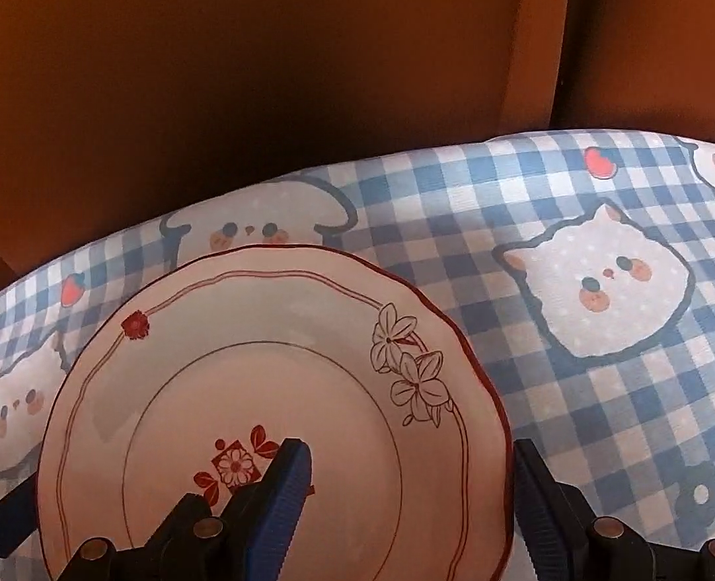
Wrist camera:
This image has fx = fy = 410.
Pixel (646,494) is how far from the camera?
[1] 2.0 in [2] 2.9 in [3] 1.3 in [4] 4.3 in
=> 4
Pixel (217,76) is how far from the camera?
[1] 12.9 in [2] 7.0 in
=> 2
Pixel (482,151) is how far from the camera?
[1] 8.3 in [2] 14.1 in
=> 1
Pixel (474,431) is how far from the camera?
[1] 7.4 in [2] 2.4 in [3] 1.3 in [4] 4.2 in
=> 4
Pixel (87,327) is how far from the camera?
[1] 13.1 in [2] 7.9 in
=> 2
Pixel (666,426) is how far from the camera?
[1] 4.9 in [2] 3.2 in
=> 1
